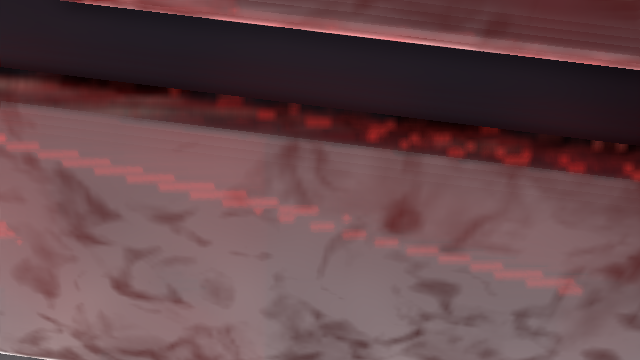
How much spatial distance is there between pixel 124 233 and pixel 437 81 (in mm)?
143

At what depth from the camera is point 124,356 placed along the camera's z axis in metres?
0.302

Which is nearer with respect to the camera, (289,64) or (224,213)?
(289,64)

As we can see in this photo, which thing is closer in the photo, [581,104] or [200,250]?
[581,104]

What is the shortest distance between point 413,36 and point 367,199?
0.067 meters

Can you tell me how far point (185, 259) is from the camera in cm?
25.0

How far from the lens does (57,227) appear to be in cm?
24.5

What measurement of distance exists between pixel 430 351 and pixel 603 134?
12.9 centimetres

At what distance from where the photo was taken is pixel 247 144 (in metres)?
0.208

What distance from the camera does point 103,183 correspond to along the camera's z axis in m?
0.227

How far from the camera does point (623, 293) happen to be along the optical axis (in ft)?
0.775

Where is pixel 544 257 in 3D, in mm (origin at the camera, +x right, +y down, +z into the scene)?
(89, 31, 228)

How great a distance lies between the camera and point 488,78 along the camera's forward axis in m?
0.194

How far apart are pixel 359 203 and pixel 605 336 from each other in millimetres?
131

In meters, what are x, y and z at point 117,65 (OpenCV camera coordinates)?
(-0.072, -0.041, 0.205)

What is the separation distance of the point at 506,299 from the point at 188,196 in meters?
0.140

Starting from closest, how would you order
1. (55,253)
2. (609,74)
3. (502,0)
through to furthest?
(502,0), (609,74), (55,253)

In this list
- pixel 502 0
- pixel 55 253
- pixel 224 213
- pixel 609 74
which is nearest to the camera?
pixel 502 0

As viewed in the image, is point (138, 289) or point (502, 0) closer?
point (502, 0)

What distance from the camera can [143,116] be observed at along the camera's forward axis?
20.6 cm

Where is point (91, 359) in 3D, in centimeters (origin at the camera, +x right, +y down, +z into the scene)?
(-12.2, 9.6, 30.7)

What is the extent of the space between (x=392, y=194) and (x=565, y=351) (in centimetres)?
12.2

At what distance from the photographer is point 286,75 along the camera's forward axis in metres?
0.201
